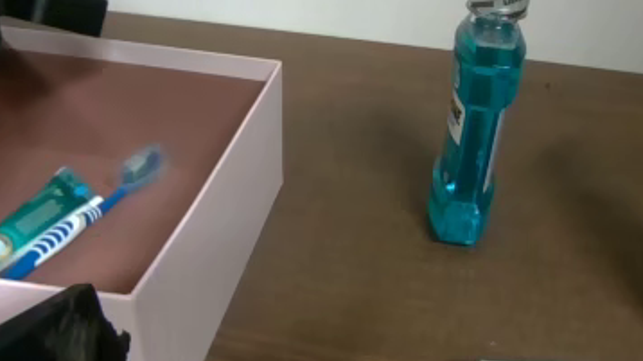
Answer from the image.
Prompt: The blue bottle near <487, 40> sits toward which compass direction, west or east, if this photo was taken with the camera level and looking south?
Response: West

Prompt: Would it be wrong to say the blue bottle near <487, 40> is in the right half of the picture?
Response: No

